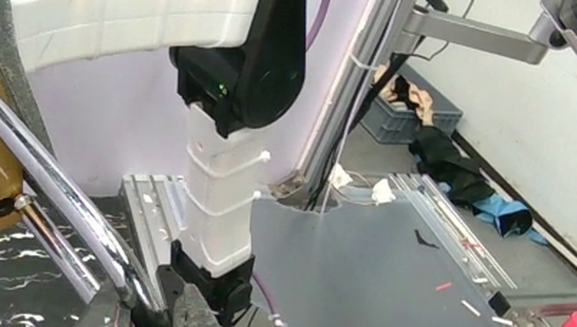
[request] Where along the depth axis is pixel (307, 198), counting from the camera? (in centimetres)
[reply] 102.1
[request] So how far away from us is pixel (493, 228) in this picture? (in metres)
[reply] 2.649
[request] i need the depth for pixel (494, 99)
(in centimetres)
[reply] 302.3
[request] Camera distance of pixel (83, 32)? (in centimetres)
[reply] 33.7
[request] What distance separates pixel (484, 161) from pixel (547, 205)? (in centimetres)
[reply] 35.8
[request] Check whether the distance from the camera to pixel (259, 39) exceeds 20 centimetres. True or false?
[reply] True.
